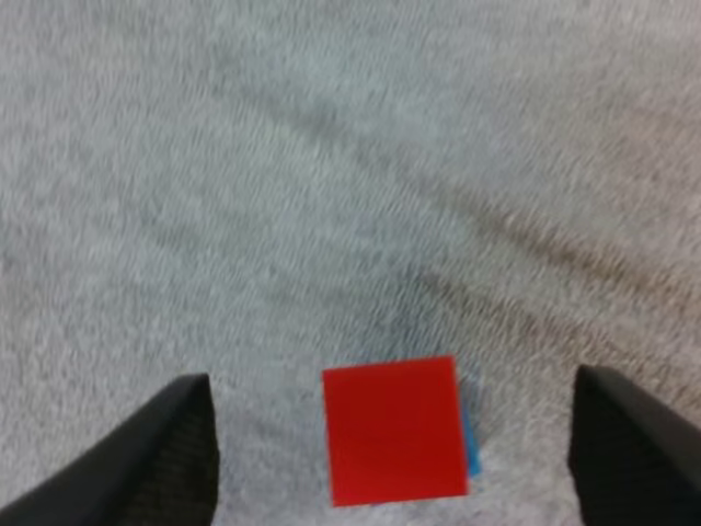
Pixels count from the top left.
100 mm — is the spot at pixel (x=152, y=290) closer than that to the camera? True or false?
False.
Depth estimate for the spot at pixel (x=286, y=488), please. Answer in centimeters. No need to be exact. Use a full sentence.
The estimated depth of the spot at pixel (x=286, y=488) from the camera is 26 cm.
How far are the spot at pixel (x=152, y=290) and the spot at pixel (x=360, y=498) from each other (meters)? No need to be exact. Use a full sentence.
A straight line from the spot at pixel (x=152, y=290) to the spot at pixel (x=360, y=498) would be 0.13 m long.
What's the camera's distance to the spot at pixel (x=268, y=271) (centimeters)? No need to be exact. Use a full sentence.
Looking through the camera, the spot at pixel (x=268, y=271) is about 27 cm away.
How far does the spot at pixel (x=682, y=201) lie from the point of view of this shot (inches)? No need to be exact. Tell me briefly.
The spot at pixel (x=682, y=201) sits 10 in from the camera.
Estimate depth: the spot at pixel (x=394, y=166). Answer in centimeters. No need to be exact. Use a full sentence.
The camera is separated from the spot at pixel (x=394, y=166) by 27 cm.
